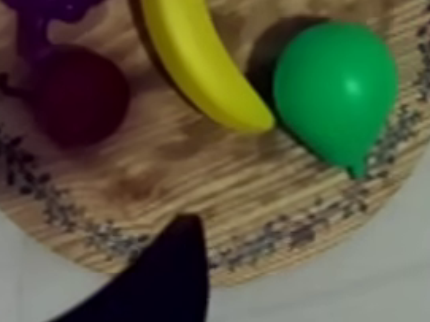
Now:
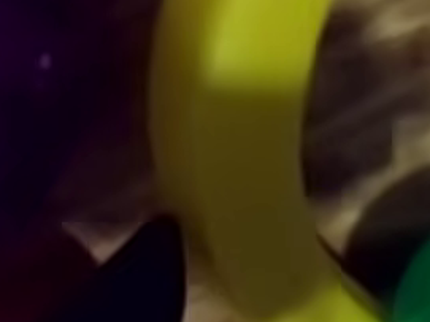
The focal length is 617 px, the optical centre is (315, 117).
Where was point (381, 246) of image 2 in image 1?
[266, 68]
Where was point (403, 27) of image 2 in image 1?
out of view
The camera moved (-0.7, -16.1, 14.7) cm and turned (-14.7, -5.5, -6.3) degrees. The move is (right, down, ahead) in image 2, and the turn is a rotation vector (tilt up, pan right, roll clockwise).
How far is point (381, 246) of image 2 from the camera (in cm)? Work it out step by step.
In image 1: (266, 68)
Lens distortion: small
With the camera's turn undone = (266, 68) rotated by (14.7, 5.5, 6.3) degrees = (339, -100)
Disparity in y = -100 − 246 = -346 px
Pixels from centre = -100 − 117 = -217 px
Depth = (focal length × move down − pixels from centre × move ahead) / disparity = (617 × (-16.1) − (-217) × 14.7) / (-346) = (-9933.7 − (-3189.9)) / (-346) = -6743.8 / (-346) = 19.5 cm
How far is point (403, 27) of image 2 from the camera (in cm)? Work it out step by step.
In image 1: out of view, so can't triangulate
Depth by eye ≈ 16.3 cm
